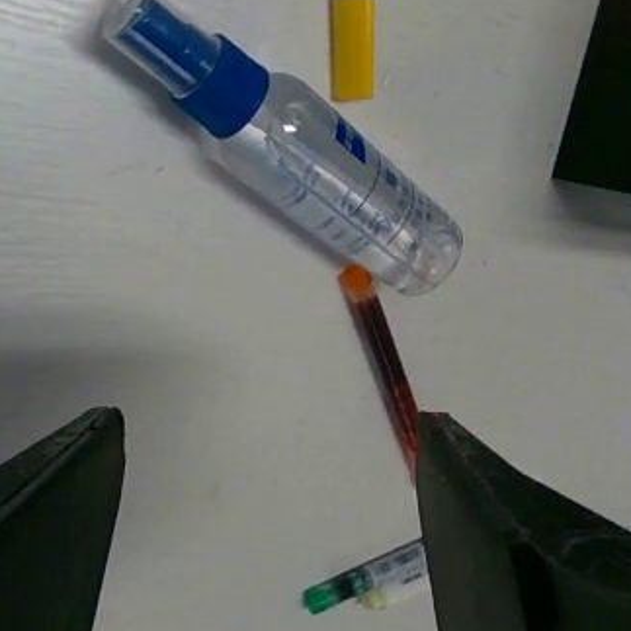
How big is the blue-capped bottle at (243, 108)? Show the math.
Actual size ≈ 13.0 cm
Edge pixels: (113, 0), (445, 276)
Apparent size = √((445 - 113)² + (276 - 0)²) = 432 px
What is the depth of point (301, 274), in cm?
26.0
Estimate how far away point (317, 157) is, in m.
0.217
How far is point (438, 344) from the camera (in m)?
0.307
